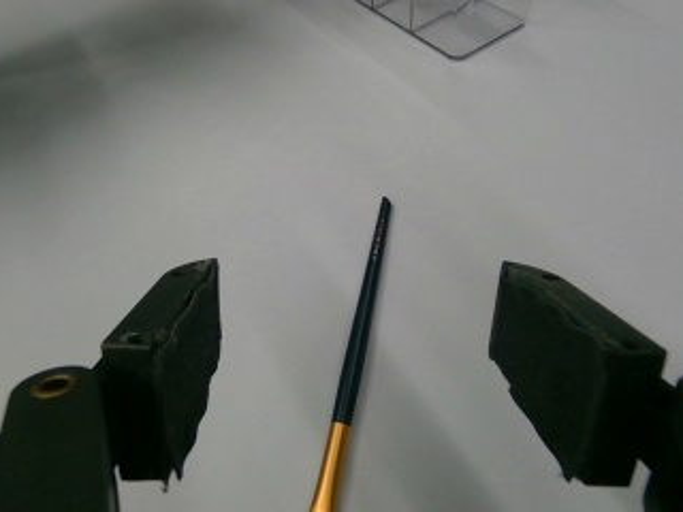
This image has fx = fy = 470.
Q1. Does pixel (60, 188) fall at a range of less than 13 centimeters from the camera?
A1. No

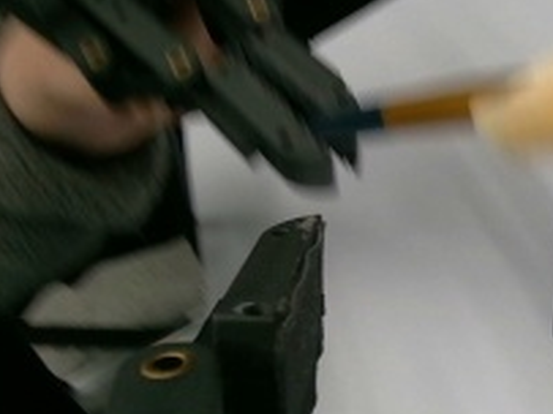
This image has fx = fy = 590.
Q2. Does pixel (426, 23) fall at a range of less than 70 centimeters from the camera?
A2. Yes

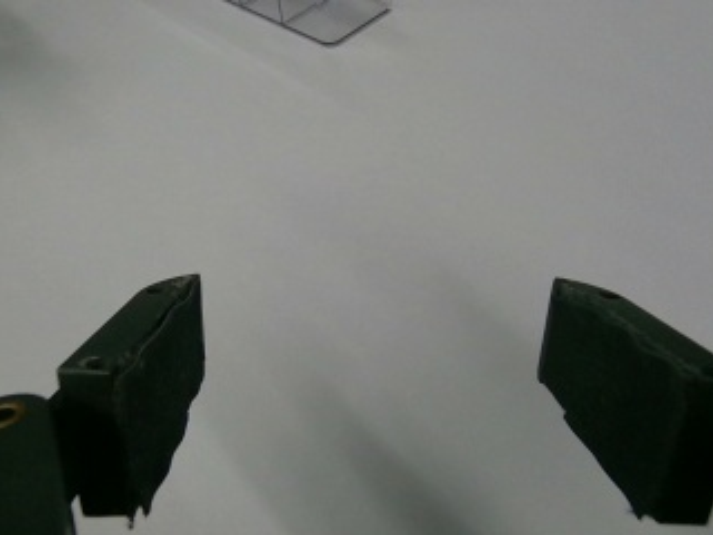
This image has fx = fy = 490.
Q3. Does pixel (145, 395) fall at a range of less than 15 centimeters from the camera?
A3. Yes

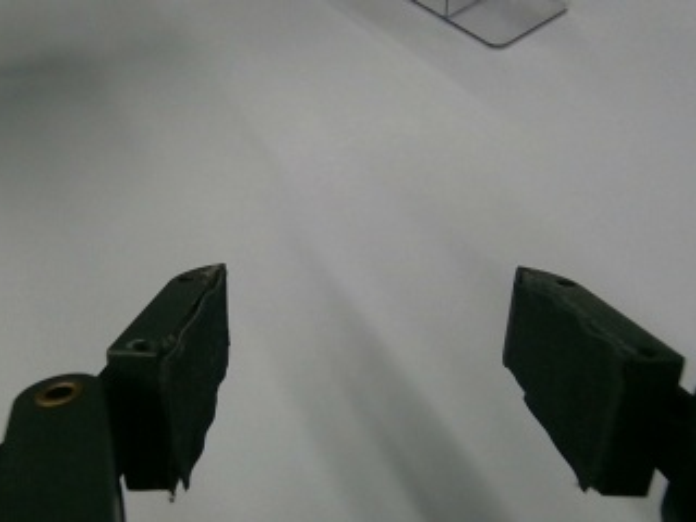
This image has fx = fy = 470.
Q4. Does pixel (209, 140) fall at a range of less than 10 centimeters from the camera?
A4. No

